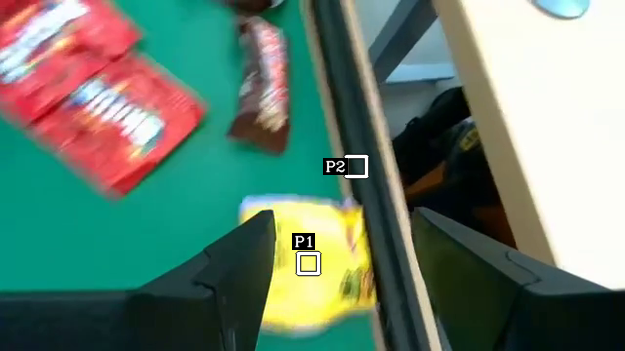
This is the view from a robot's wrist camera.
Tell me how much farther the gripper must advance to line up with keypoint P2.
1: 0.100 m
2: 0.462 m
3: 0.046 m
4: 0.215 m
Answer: 1
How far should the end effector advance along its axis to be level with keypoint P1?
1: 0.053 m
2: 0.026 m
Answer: 1
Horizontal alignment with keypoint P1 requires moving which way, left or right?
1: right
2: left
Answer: 2
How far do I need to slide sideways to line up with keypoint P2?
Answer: right by 0.019 m
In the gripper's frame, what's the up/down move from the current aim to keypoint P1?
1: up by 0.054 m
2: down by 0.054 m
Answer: 2
